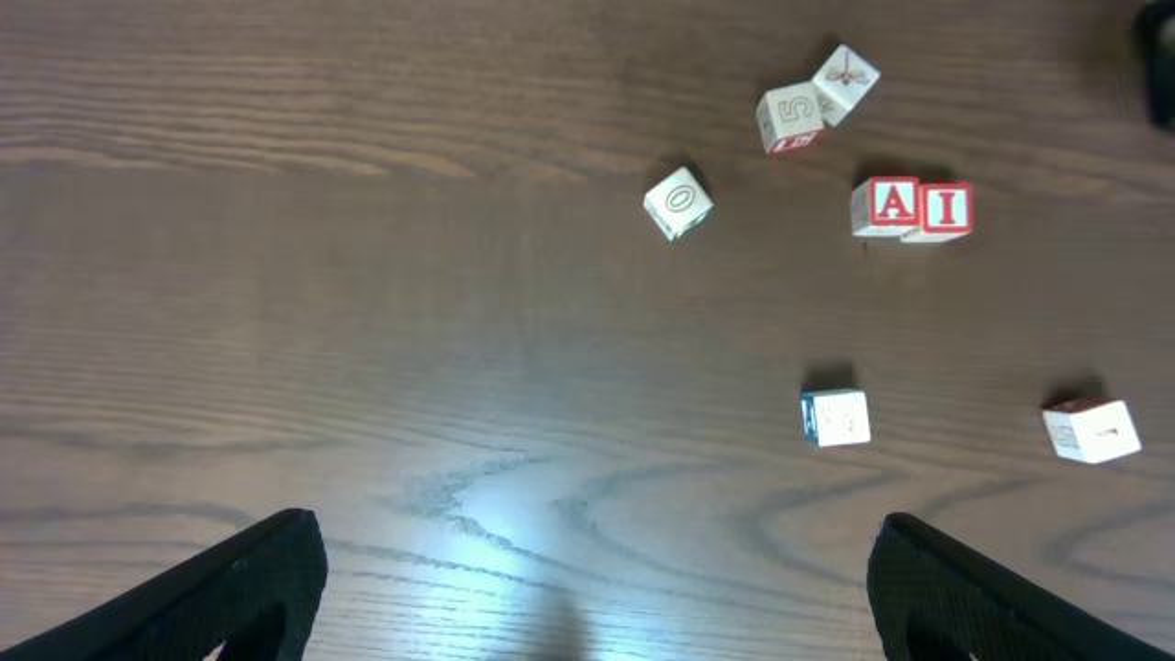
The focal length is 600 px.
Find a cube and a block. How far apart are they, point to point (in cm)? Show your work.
Cube: at (834, 410), depth: about 35.2 cm
Block: at (1091, 425), depth: about 34.5 cm
Gap in the image plane: about 14.9 cm
Depth gap = 35.2 - 34.5 = 0.7 cm
Distance = sqrt(gap in the image plane^2 + depth gap^2) = sqrt(14.9^2 + 0.7^2) = 14.9 cm
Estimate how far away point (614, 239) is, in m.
0.39
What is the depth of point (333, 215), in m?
0.40
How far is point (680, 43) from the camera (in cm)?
39.5
